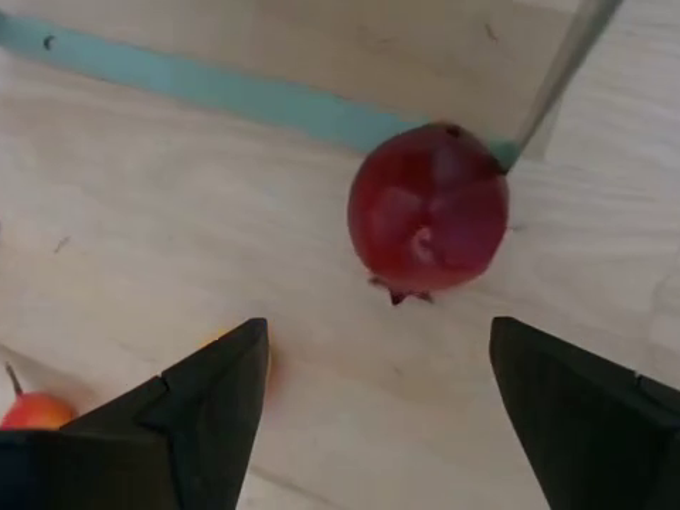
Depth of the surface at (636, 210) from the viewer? Looks like 0.15m.
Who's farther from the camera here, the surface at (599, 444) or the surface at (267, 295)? My answer is the surface at (267, 295).
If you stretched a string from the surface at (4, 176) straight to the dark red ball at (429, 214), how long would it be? The distance is about 0.21m.
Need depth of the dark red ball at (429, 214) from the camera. The depth is 0.12m.
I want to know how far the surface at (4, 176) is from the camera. I'd say 0.21m.
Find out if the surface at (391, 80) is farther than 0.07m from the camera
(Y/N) Y
